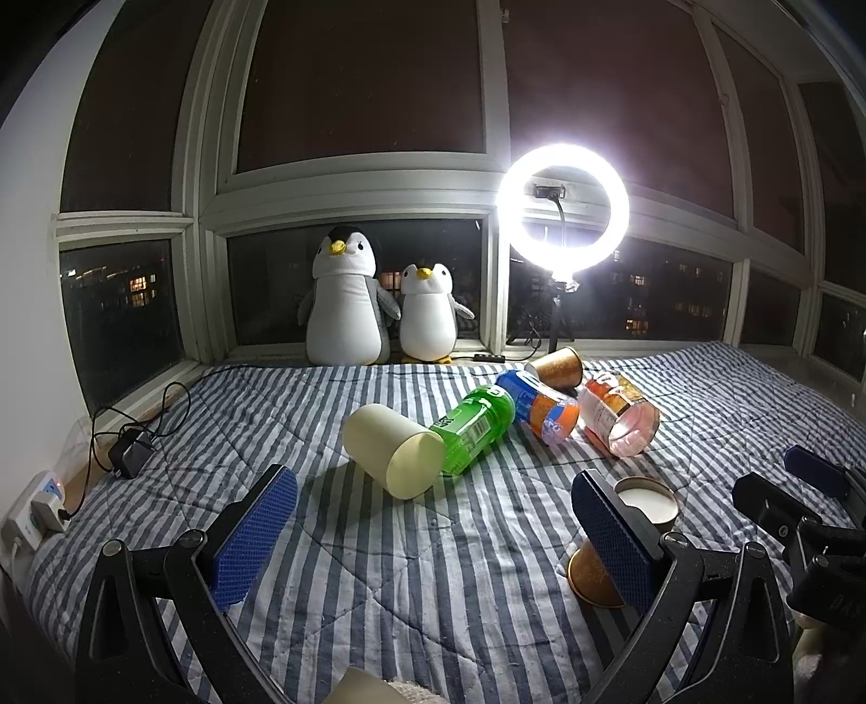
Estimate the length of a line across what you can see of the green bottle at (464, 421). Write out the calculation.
Real size ≈ 5.6 cm
Endpoints: (453, 408), (487, 445)
Size in the image = √((487 − 453)² + (445 − 408)²) = 50 px
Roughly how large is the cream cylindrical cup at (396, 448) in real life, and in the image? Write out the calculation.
Real size ≈ 11.1 cm
Endpoints: (354, 411), (433, 481)
Size in the image = √((433 − 354)² + (481 − 411)²) = 106 px
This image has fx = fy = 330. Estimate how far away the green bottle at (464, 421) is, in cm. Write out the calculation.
Distance = focal length × real size ÷ size in the image = 330 × 5.6 ÷ 50 = 37.0 cm
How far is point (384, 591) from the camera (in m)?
0.21
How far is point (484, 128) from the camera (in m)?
0.59
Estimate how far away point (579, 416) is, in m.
0.42
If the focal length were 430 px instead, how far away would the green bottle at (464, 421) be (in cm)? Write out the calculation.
Distance = focal length × real size ÷ size in the image = 430 × 5.6 ÷ 50 = 48.2 cm
